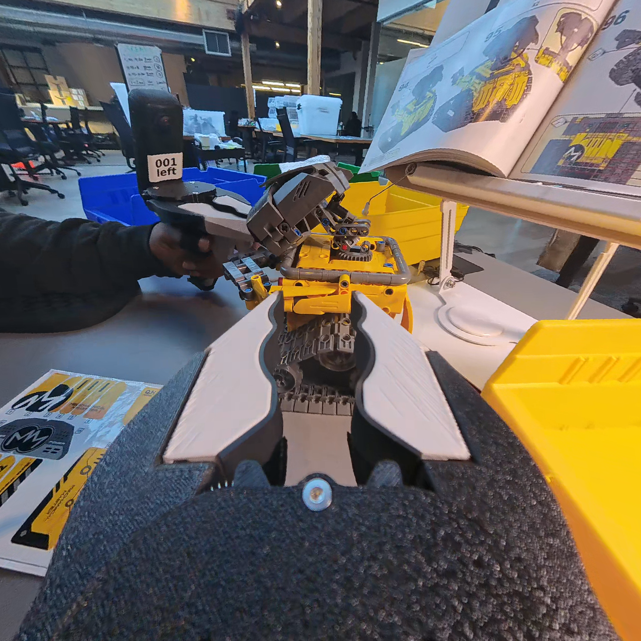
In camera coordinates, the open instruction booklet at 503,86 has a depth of 0.194 m.
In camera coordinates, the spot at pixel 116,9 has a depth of 4.635 m.
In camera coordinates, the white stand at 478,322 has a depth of 0.325 m.
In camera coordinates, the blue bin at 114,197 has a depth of 0.546 m.
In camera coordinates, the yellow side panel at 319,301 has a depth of 0.182 m.
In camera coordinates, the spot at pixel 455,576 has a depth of 0.042 m.
